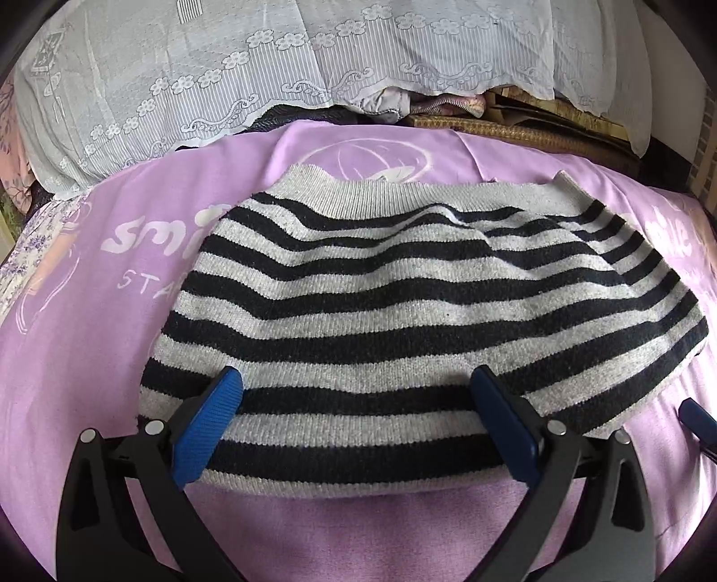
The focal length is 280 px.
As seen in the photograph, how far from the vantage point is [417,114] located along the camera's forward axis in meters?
0.447

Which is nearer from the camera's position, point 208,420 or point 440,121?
point 208,420

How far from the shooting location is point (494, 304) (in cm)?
13.3

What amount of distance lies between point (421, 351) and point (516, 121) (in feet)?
1.808

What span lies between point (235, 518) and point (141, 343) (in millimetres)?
131

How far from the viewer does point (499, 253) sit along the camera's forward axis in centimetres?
16.0

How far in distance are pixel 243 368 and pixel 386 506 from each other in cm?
8.7

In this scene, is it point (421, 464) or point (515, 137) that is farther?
point (515, 137)

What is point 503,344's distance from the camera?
4.59 inches

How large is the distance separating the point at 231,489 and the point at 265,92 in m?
0.578

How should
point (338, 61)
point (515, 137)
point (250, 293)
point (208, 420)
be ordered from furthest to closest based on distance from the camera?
point (515, 137) > point (338, 61) > point (250, 293) > point (208, 420)

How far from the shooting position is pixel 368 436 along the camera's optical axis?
9.6cm

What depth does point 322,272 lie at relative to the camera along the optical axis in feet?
0.543

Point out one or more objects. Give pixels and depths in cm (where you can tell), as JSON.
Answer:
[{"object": "small black-and-grey striped knit sweater", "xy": [403, 305], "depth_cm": 13.7}, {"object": "white lace cover", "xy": [269, 67]}, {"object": "purple blanket", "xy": [112, 340]}]

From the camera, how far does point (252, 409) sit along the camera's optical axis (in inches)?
4.08

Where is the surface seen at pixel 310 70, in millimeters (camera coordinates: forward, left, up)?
(382, 84, 416)

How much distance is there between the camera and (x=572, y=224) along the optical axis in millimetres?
194

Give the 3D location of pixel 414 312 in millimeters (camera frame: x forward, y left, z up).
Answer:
(133, -29, -9)
